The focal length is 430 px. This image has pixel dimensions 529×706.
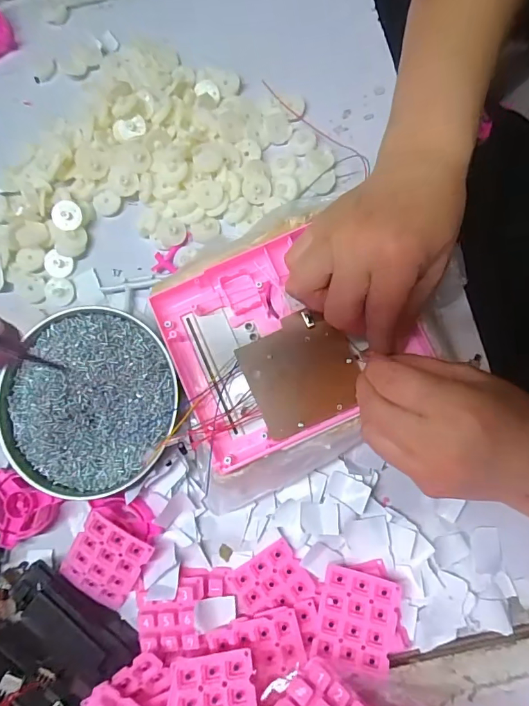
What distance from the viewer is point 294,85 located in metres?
0.36

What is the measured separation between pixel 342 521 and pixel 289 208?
23.0cm

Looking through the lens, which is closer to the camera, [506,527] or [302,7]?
[506,527]

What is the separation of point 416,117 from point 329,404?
7.59 inches

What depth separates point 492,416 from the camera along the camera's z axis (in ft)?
0.69

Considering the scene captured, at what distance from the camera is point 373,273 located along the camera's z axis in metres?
0.24

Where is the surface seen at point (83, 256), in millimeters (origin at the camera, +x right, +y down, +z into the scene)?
(-148, -79, 358)

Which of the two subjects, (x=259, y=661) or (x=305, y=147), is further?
(x=305, y=147)

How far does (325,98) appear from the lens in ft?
1.18

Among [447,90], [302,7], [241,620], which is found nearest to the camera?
[447,90]

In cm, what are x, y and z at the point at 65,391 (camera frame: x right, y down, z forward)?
(-14.4, 2.8, 31.8)

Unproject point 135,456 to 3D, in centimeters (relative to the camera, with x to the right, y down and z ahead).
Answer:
(-9.2, 7.4, 31.5)

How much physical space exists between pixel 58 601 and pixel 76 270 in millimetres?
243

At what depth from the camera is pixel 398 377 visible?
22.6 centimetres

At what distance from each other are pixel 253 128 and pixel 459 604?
1.272 ft

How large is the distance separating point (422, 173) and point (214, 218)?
16.7cm

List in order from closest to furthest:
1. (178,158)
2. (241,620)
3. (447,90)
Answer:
1. (447,90)
2. (241,620)
3. (178,158)

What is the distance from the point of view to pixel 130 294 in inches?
13.86

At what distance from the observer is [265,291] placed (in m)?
0.31

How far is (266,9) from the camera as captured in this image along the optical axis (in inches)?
15.22

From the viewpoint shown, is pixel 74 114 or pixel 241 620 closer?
pixel 241 620

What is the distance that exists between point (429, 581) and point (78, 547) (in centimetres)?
24.4

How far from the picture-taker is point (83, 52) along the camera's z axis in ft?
1.25
